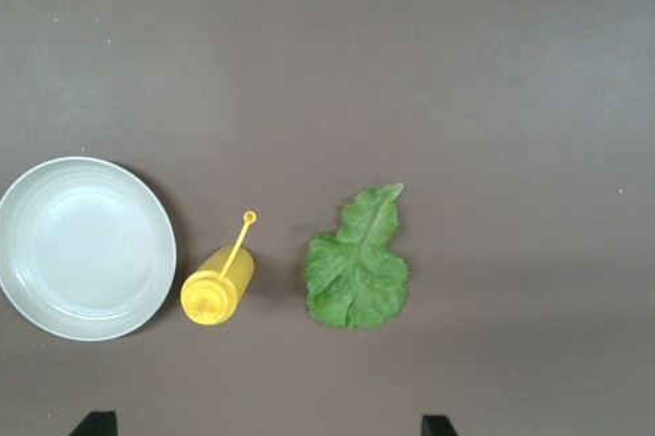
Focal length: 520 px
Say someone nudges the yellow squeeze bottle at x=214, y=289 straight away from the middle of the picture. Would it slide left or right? Left.
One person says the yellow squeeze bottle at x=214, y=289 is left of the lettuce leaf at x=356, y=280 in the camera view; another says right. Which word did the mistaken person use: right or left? Right.
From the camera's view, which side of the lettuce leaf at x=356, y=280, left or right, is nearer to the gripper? Left.
